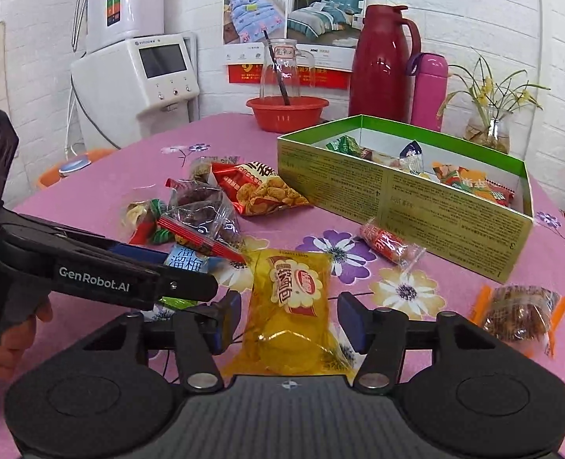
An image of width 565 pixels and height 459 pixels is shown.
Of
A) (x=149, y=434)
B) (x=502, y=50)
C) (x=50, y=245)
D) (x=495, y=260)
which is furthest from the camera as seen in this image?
(x=502, y=50)

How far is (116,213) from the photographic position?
32.3 centimetres

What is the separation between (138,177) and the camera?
413 mm

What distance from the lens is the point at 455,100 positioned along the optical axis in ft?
1.77

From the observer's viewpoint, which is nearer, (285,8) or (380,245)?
(380,245)

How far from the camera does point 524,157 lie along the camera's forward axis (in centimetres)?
50.7

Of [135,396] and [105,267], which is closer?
[135,396]

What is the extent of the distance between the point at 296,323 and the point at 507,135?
579mm

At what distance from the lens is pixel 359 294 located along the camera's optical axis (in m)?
0.21

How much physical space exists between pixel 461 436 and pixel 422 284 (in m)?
0.20

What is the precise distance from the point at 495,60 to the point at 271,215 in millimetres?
620

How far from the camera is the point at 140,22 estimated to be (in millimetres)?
595

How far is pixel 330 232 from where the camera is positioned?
28.1 cm

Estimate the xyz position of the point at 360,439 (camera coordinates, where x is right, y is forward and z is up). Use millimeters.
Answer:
(13, 40, -37)

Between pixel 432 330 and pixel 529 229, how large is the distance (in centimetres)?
17.4

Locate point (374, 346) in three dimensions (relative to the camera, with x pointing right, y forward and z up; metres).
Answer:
(0.025, 0.071, -0.032)

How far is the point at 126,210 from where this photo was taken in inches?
10.23

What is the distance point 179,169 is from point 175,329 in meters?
0.39

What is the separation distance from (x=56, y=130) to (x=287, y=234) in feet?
3.53

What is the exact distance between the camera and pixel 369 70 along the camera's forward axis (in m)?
0.51

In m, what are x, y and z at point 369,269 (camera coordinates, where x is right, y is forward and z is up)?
(0.072, 0.234, -0.033)

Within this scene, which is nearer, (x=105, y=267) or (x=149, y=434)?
(x=149, y=434)

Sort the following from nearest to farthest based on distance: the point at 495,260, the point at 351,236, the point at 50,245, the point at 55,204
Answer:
the point at 50,245 → the point at 495,260 → the point at 351,236 → the point at 55,204
